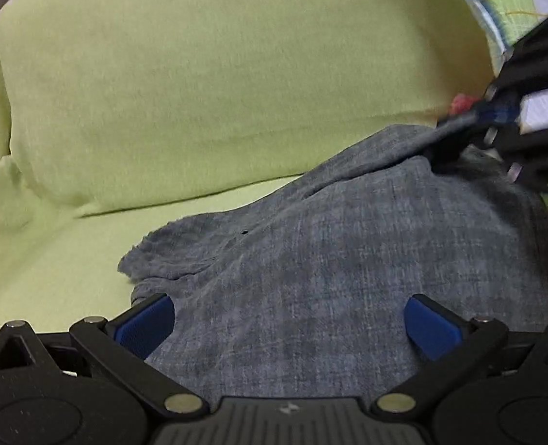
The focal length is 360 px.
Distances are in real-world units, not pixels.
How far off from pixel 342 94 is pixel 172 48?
257 mm

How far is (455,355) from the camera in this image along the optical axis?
0.240 ft

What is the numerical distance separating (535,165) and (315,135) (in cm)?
37.9

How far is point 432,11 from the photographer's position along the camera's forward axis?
0.369 meters

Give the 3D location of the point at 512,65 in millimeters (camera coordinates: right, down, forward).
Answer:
(123, -82, 145)

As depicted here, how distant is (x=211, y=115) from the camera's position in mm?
513

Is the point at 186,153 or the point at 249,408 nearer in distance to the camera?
the point at 249,408

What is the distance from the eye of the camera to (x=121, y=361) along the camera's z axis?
0.074m

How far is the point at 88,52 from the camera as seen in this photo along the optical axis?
0.489 m

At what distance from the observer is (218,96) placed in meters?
0.498

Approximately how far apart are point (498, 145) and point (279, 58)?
1.257 ft

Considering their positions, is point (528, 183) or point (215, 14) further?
point (215, 14)

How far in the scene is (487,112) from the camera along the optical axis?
0.160 meters

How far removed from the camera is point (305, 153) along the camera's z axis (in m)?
0.500

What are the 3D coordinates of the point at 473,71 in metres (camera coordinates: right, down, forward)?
(0.249, -0.189, 0.375)

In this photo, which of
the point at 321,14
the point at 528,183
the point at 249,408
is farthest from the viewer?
the point at 321,14

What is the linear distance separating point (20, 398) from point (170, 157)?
52.8 cm
